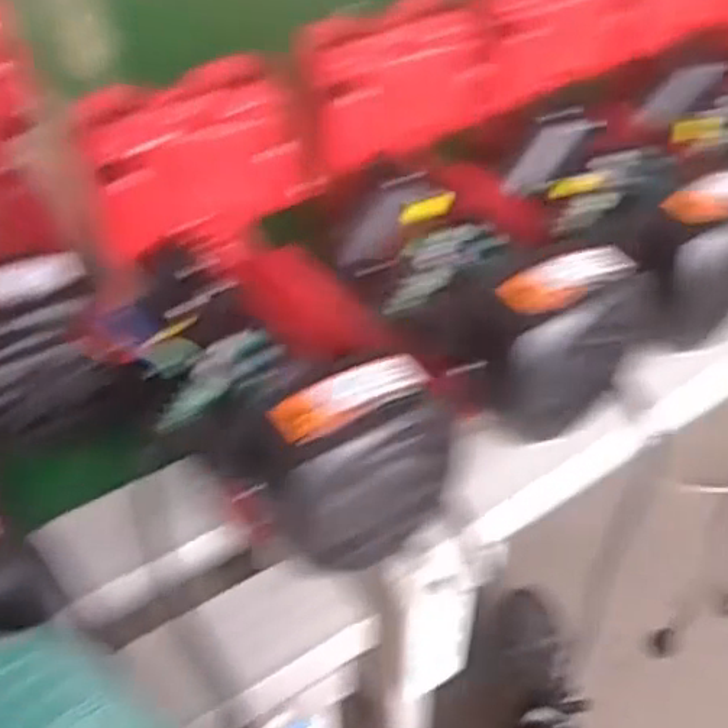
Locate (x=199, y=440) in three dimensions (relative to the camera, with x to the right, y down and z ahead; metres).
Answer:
(-0.088, 0.043, 0.475)

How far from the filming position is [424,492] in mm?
494

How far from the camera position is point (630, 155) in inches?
23.06

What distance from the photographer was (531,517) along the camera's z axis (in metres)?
0.563

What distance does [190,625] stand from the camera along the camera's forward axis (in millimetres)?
478

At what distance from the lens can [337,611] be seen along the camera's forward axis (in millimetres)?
504

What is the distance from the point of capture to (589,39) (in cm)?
63.9

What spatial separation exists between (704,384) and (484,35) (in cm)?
28.8

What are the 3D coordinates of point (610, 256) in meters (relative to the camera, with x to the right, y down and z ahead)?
(0.147, -0.062, 0.518)

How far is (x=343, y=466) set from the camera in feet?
1.428

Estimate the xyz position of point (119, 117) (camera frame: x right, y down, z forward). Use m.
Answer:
(-0.132, -0.132, 0.495)

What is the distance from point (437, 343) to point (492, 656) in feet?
2.442

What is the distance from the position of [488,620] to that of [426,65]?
80.8cm

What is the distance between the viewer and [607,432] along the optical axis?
23.27 inches

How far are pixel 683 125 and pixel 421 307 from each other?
285 mm

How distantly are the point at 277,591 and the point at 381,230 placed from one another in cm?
23.2

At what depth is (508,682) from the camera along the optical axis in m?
1.153

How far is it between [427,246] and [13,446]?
0.283 m
